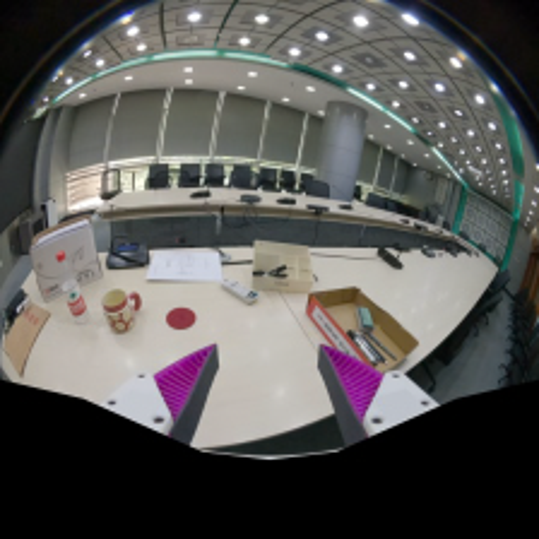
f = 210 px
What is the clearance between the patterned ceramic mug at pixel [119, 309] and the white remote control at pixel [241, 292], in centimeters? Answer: 28.5
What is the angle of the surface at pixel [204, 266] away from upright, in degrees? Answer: 89
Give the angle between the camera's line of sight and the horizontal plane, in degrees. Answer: 29
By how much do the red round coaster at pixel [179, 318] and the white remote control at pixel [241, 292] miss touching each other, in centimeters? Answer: 15.2
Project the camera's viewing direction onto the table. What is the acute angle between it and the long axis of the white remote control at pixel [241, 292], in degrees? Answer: 62
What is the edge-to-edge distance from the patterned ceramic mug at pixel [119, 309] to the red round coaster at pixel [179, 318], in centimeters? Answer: 8.4
